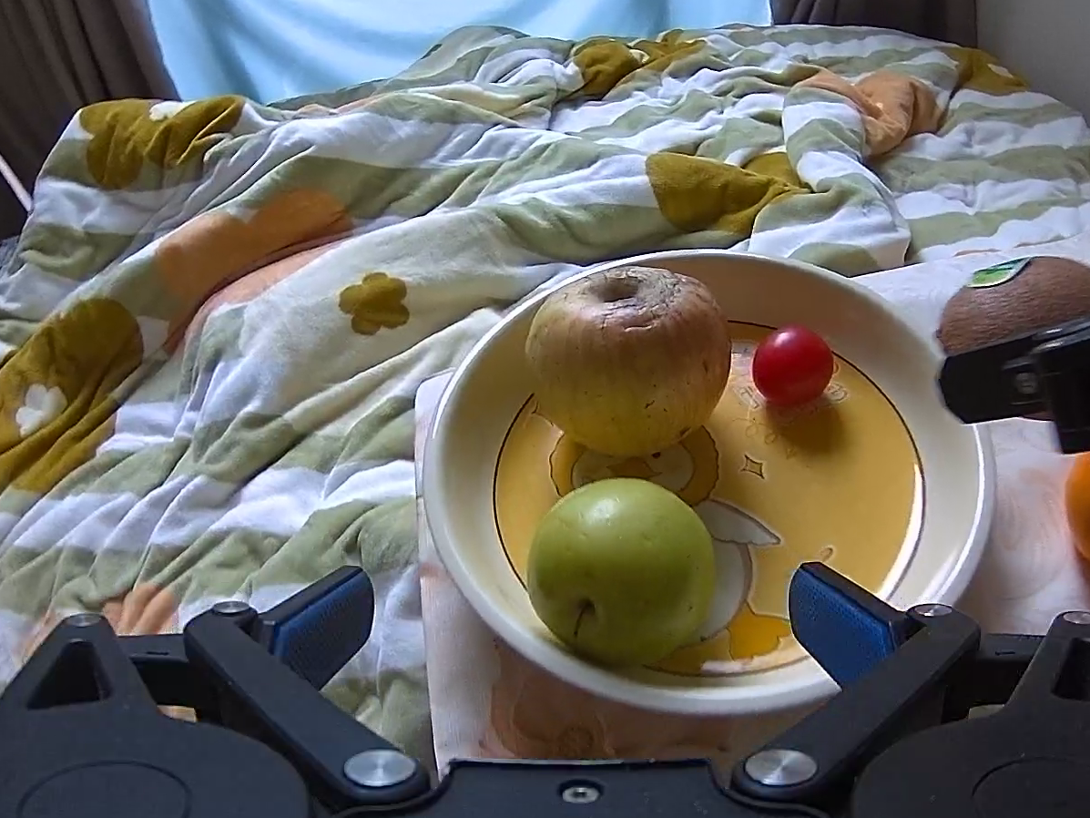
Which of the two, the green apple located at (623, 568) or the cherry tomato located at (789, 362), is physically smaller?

the cherry tomato

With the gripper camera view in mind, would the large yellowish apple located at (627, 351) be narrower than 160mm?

yes

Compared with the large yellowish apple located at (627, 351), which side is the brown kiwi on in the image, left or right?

right

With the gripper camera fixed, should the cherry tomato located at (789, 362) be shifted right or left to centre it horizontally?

left

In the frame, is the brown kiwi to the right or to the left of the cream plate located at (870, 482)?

right

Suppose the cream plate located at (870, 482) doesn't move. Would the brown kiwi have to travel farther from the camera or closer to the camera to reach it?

farther

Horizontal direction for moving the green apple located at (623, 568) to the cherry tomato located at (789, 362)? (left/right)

right

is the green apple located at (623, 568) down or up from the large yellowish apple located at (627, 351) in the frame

down

